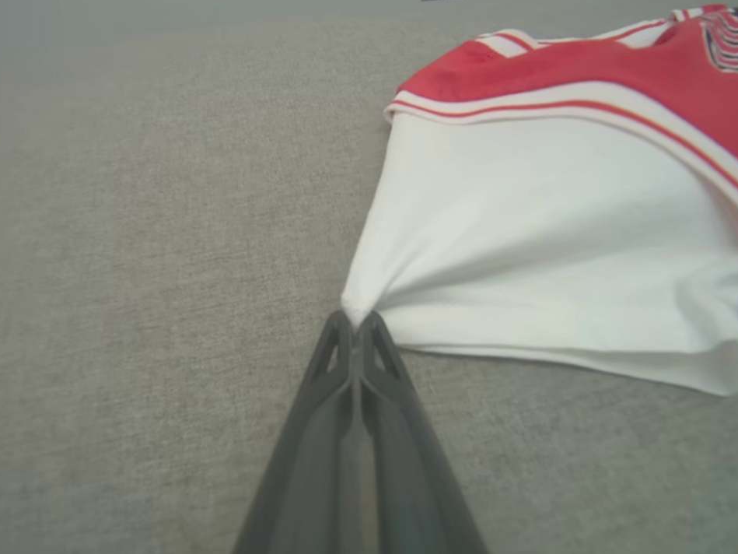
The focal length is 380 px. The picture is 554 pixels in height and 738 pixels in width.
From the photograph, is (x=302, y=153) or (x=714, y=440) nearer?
(x=714, y=440)

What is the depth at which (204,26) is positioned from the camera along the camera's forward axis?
271 millimetres

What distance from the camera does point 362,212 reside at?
0.142 metres

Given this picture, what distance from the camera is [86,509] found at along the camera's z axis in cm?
8.7

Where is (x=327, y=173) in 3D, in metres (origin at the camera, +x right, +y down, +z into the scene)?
(-0.016, -0.041, 0.155)

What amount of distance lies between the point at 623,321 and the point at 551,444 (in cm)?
4.4

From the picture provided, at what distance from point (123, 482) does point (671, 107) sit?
0.205 m

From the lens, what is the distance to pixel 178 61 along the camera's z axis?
0.750 feet

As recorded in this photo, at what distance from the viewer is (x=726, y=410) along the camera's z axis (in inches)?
4.11

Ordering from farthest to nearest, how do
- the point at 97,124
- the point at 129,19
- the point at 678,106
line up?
the point at 129,19 > the point at 97,124 > the point at 678,106

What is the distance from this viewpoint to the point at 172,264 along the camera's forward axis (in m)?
0.127

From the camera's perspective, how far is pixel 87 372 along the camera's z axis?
0.346 feet

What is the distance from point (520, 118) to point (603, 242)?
0.193 feet

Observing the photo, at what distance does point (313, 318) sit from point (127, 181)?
10.3cm

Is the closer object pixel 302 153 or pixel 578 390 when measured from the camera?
pixel 578 390

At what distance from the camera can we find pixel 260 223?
138 millimetres

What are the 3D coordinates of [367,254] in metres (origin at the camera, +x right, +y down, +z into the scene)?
(0.000, -0.007, 0.116)

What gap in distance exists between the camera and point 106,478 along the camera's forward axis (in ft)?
0.297

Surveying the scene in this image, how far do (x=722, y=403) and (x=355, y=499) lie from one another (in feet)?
0.353

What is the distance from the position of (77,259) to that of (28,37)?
28.6cm

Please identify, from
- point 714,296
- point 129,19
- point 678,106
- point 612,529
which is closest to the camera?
point 612,529

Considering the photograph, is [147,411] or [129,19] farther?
[129,19]

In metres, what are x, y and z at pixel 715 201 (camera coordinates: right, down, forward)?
(0.109, -0.024, 0.119)
